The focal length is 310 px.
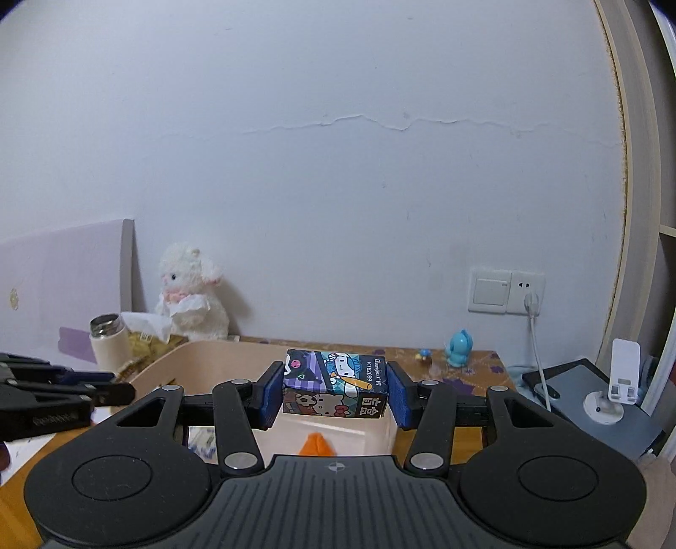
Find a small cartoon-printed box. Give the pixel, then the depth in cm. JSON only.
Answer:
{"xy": [336, 387], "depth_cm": 12.4}

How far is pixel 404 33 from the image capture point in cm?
44.8

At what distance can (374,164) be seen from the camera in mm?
549

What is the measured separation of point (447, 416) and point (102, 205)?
931mm

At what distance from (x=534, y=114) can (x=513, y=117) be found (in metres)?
0.05

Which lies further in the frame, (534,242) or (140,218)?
(140,218)

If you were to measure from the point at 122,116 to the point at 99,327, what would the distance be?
577mm

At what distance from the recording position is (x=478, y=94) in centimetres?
46.9

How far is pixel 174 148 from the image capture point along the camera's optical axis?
0.59m

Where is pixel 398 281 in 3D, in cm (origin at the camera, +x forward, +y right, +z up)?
(61.4, 12.0, 2.7)

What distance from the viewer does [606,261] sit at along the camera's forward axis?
1.703ft

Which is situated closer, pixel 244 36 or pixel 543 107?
pixel 543 107

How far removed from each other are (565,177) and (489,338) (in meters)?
0.39

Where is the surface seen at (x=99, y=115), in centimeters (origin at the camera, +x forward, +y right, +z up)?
(57.4, -66.2, 49.9)

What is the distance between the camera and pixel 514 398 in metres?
0.08

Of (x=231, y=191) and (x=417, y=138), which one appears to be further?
(x=231, y=191)

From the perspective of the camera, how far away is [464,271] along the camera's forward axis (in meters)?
0.59

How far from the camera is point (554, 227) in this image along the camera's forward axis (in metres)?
0.53
